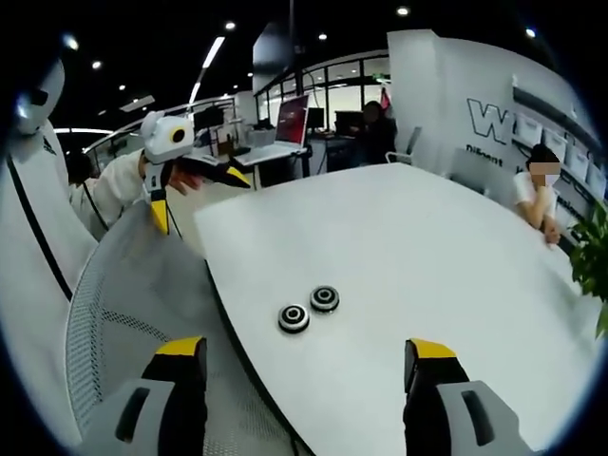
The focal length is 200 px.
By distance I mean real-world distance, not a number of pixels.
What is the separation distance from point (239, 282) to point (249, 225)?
192 millimetres

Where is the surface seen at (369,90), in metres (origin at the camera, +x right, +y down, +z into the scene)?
(1.037, -2.497, 2.516)

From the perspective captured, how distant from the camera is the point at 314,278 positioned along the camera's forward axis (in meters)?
0.336

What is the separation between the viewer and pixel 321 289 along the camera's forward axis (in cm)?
29.4

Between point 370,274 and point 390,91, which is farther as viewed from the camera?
point 390,91

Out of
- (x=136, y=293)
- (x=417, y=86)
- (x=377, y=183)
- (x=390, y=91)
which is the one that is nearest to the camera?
(x=136, y=293)

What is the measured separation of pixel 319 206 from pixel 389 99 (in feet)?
7.942

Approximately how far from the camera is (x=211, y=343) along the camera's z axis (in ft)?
0.756

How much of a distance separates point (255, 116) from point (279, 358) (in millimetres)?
5291

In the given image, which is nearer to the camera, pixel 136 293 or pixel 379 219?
pixel 136 293

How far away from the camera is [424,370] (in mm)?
70

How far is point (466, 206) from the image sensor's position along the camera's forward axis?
57.8 centimetres

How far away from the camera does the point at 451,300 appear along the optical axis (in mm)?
270

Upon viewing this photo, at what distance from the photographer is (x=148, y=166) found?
21.6cm

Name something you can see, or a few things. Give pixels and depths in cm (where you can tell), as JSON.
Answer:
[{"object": "white mesh chair", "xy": [132, 305]}, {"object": "wheels", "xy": [294, 318], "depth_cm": 25.4}]

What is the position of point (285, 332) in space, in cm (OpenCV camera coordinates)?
(-2.8, 12.4, 25.3)

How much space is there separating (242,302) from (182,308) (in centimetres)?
9.6

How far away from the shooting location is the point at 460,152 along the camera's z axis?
5.022ft
